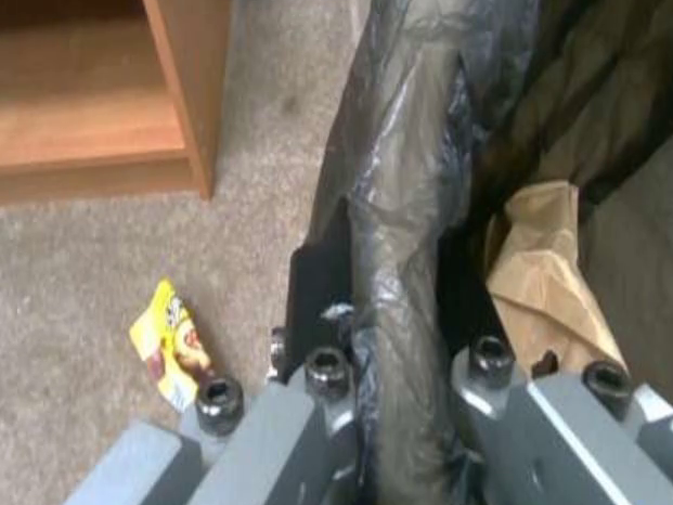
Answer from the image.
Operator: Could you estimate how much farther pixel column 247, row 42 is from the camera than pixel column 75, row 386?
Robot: The gap is 23.3 cm.
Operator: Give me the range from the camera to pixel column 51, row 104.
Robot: Somewhere near 62.6 cm.
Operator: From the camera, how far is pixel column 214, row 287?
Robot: Depth: 58.6 cm.
